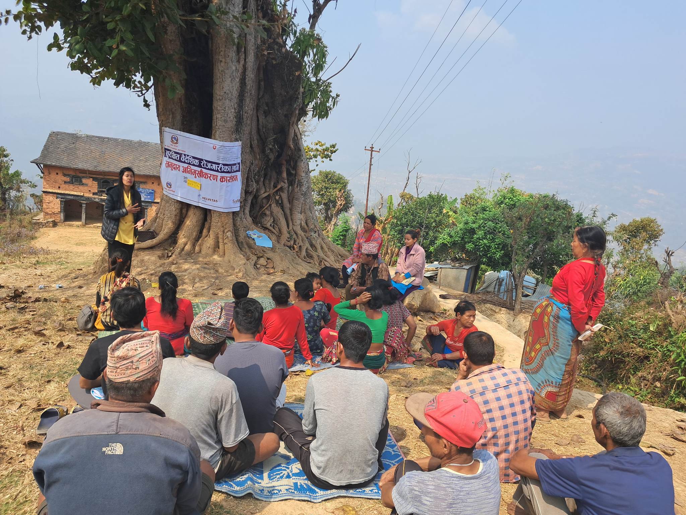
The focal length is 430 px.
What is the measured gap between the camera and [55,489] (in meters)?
1.75

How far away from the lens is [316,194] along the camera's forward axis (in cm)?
3538

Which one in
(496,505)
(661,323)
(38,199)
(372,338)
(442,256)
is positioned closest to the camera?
(496,505)

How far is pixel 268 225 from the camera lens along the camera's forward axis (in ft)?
36.7

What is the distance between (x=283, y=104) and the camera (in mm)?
11352

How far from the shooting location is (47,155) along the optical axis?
26.8m

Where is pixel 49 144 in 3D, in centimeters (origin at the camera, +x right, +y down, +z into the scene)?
(-1900, -733, 2781)

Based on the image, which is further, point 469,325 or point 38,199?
point 38,199

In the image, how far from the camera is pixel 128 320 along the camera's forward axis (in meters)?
3.43

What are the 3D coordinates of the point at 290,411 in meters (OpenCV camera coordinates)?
(-0.44, 1.31, 3.66)

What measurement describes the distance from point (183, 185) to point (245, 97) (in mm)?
2408

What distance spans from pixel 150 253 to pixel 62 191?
2307 cm

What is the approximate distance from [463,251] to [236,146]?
12.5 m

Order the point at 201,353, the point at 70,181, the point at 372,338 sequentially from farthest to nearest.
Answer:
the point at 70,181, the point at 372,338, the point at 201,353

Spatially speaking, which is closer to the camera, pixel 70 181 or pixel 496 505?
pixel 496 505

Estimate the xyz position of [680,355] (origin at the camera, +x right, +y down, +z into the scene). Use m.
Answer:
(4.82, 1.40, 6.12)

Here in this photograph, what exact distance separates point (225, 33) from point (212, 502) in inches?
332

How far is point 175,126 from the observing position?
30.2 feet

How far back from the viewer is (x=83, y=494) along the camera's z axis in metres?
1.74

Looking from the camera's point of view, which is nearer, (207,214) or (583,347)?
(583,347)

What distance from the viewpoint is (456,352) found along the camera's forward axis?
19.4 ft

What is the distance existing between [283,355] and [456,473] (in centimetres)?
179

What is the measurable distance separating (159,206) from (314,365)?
606 centimetres
